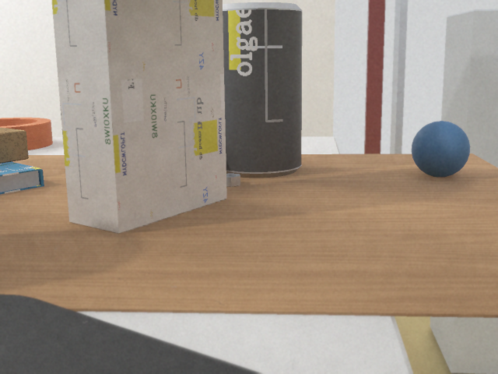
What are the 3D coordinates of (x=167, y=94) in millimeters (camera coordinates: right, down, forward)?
(-43, -49, 325)

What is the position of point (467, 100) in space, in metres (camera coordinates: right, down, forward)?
(0.554, -0.220, 1.546)

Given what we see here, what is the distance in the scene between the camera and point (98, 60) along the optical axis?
293 millimetres

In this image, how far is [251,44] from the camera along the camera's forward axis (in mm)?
417

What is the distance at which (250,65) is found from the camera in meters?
0.42

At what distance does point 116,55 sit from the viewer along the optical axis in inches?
11.53

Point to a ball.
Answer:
(440, 149)

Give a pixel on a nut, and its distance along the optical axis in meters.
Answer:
[233, 180], 0.412 meters

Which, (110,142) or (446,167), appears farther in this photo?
(446,167)

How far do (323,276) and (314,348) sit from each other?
0.06 meters

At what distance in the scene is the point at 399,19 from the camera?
8.317 feet

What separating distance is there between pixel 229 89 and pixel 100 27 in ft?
0.50

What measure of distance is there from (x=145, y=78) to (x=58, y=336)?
16.6 centimetres

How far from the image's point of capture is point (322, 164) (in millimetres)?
492

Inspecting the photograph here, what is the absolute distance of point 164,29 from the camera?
1.041ft

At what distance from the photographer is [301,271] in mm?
253

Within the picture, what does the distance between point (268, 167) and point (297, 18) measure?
0.350 feet

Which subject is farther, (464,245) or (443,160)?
(443,160)

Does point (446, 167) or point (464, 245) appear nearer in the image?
point (464, 245)
